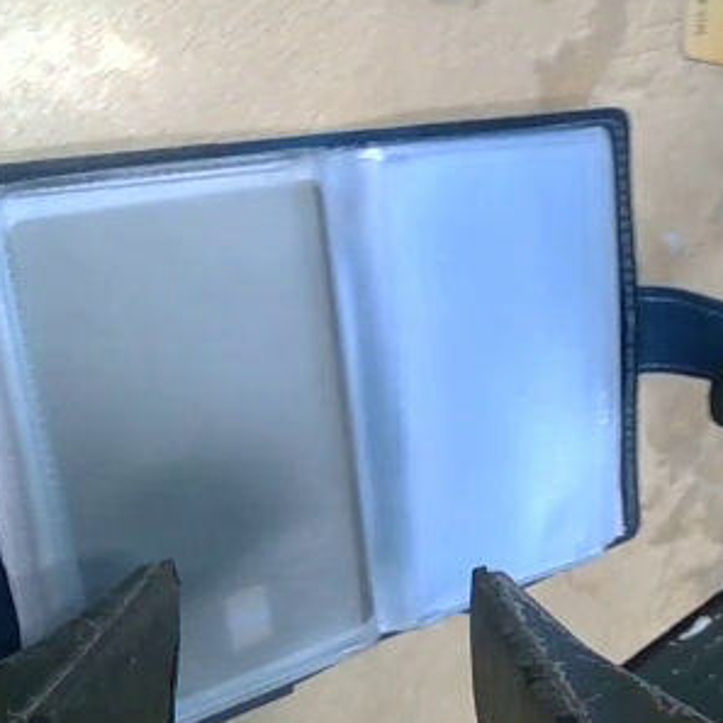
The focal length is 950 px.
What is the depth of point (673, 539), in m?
0.265
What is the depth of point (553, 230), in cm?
19.9
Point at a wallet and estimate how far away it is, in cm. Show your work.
Position in the image: (322, 371)
Edge pixels: (305, 136), (357, 650)
Span in the image = √((357 - 305)² + (650 - 136)²) = 517 px
Physical span ≈ 9.7 cm
Depth = focal length · physical span / span in the image = 950 · 9.7 / 517 = 17.8 cm
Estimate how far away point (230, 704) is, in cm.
17.3
